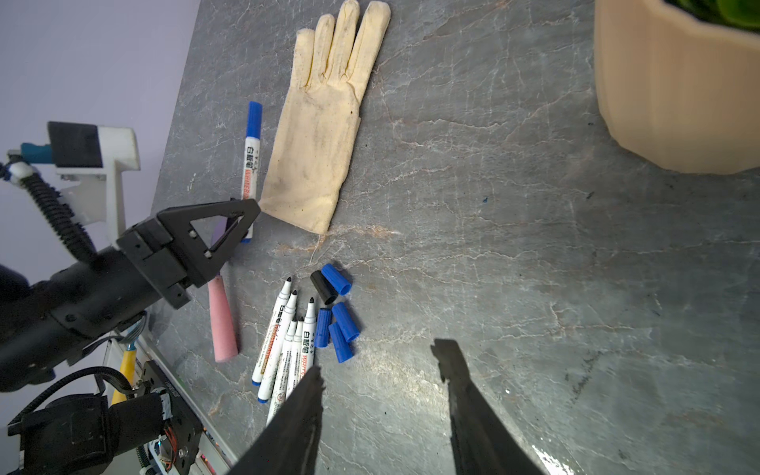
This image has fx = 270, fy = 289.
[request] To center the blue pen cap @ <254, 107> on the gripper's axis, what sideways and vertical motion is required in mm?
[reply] left 132 mm; up 68 mm
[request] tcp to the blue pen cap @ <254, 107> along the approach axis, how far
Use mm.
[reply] 240 mm
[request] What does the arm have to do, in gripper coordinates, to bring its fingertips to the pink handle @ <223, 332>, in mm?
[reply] left 203 mm; down 175 mm; forward 188 mm
